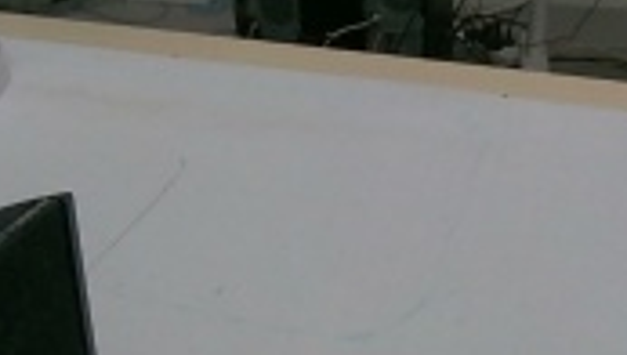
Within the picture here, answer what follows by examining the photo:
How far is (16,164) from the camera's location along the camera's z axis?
383 mm

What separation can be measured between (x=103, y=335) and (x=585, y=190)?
204 millimetres

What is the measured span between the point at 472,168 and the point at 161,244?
0.459ft

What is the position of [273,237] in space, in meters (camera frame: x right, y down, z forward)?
(-0.015, 0.024, 0.320)

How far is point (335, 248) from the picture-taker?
12.24 inches

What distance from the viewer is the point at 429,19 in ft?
5.80

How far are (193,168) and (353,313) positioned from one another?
0.13 metres

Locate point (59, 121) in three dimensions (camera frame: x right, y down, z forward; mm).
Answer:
(-130, -29, 420)

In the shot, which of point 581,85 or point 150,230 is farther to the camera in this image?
point 581,85

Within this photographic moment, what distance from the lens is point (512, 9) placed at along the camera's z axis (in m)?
2.29

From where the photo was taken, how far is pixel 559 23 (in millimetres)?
2138

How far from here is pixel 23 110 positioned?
433 millimetres

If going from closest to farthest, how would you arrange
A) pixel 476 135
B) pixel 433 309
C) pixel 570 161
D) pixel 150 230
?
pixel 433 309
pixel 150 230
pixel 570 161
pixel 476 135

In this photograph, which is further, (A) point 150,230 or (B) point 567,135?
(B) point 567,135

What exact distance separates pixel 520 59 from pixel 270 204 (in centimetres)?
161.0

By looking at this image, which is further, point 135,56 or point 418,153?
point 135,56

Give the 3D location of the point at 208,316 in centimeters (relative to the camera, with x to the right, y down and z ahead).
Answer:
(-3.6, 4.9, 28.2)

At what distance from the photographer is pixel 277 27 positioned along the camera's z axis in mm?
1680

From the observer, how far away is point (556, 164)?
35.3 centimetres

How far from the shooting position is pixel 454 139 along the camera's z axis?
37.7 centimetres

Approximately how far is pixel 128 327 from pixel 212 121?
0.15 m

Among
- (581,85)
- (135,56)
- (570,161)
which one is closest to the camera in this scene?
(570,161)

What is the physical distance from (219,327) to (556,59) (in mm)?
1823
